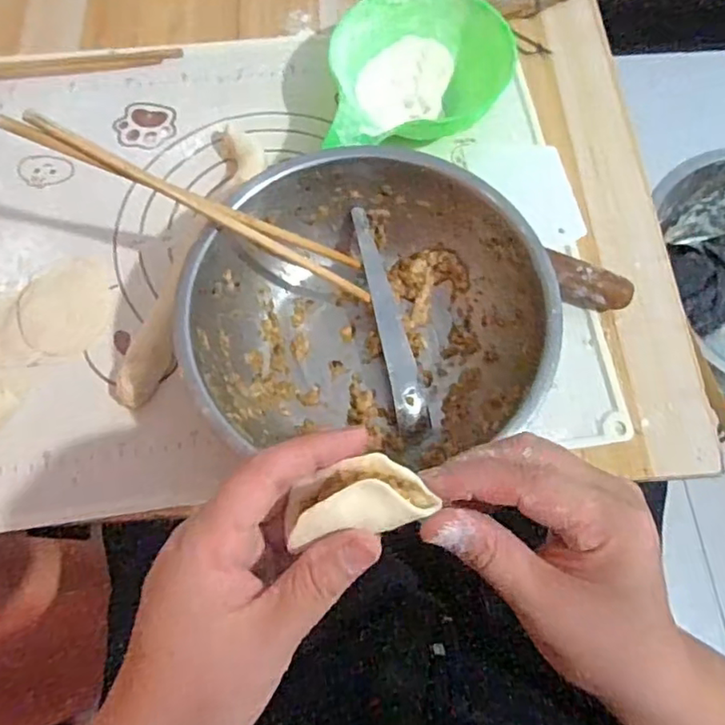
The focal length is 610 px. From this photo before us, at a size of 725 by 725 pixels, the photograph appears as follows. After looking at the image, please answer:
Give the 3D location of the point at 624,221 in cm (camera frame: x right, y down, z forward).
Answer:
(21.7, -11.8, 48.3)

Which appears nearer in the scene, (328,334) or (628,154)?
(328,334)

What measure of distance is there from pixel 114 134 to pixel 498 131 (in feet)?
1.062

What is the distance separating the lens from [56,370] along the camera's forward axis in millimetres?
435

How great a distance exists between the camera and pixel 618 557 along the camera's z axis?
220 millimetres

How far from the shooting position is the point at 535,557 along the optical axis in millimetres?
236

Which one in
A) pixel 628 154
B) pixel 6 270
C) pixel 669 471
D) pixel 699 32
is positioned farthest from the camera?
pixel 699 32

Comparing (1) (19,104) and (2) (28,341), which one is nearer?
(2) (28,341)

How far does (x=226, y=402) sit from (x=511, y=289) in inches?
8.02

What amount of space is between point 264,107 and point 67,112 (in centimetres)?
16.1

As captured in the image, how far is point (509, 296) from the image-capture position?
0.416 meters

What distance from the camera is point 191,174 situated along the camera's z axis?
495mm

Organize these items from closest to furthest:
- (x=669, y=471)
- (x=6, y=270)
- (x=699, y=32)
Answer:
(x=669, y=471)
(x=6, y=270)
(x=699, y=32)

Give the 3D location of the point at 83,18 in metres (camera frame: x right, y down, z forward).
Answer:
(-0.254, -0.317, 0.550)

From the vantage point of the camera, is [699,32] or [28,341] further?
[699,32]

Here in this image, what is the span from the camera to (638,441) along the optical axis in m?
0.423

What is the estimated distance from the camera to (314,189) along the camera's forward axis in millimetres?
433

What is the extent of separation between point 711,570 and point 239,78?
90.6 cm

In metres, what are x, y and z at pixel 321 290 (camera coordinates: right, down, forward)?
(-0.030, -0.056, 0.460)

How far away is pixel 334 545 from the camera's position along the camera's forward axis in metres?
0.226

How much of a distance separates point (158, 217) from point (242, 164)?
7.7 cm

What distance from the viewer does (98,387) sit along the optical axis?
0.432 m

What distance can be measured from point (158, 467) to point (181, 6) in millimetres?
432
